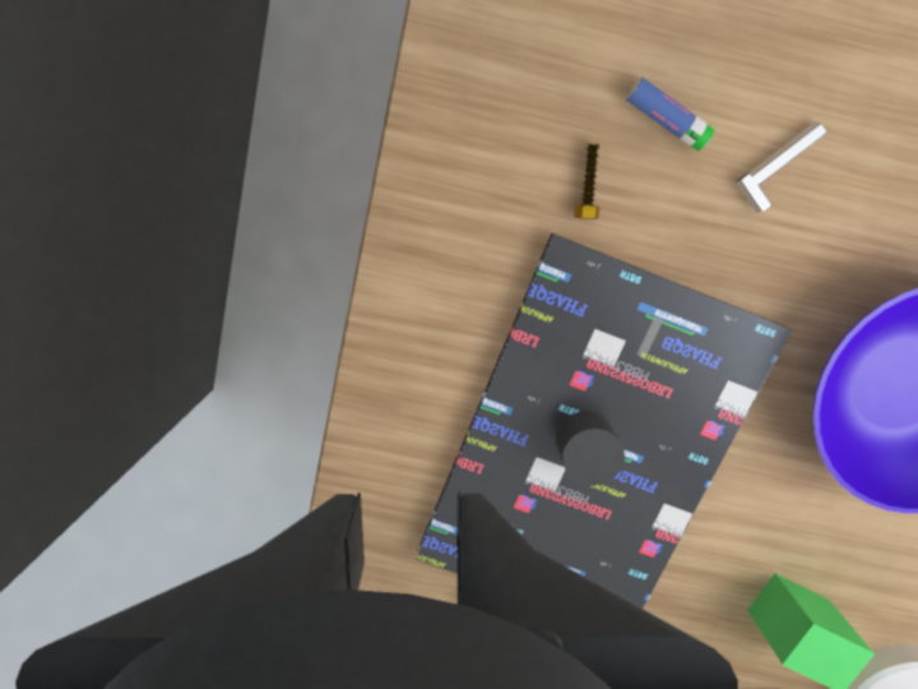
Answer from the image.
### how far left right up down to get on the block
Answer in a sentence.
The lateral and vertical move bringing the gripper in line with the block is 8.6 in to the right and 8.6 in down.

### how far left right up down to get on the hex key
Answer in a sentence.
The lateral and vertical move bringing the gripper in line with the hex key is 7.3 in to the right and 2.1 in up.

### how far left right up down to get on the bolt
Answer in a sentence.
The lateral and vertical move bringing the gripper in line with the bolt is 3.2 in to the right and 1.6 in up.

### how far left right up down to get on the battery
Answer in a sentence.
The lateral and vertical move bringing the gripper in line with the battery is 4.8 in to the right and 3.1 in up.

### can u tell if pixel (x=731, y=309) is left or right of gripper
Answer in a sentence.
Aligning the TCP with pixel (x=731, y=309) requires a shift to the right.

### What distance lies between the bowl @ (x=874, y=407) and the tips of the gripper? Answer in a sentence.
From the end effector fingertips to the bowl it is 15.9 in.

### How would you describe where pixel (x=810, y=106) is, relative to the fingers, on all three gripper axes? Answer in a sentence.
Relative to the jaws and in their own frame, pixel (x=810, y=106) is 8.0 in to the right, 3.3 in up and 11.7 in forward.

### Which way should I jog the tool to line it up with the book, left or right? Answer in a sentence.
Horizontally, the book is offset from the gripper to the right.

